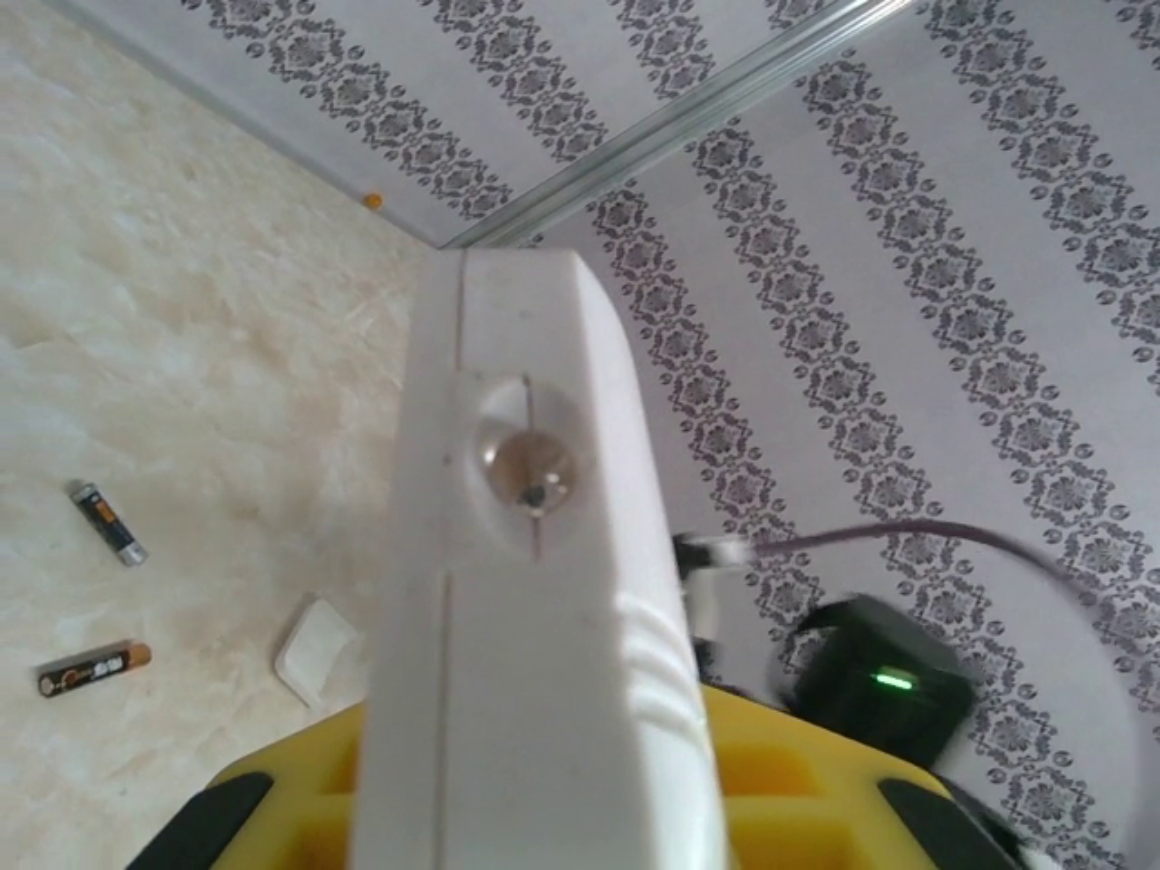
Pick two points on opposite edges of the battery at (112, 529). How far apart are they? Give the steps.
True span ≈ 4.5 cm
Opposite edges: (78, 485), (139, 564)
Apparent span = √((139 − 78)² + (564 − 485)²) = 100 px
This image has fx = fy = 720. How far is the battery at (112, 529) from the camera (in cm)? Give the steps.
Distance from the camera = focal length × true span / apparent span = 720 × 4.5 / 100 = 32.4 cm
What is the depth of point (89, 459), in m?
0.34
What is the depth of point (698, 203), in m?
0.82
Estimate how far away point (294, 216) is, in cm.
59.9
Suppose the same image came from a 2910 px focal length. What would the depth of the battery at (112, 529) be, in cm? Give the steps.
Distance from the camera = focal length × true span / apparent span = 2910 × 4.5 / 100 = 130.9 cm
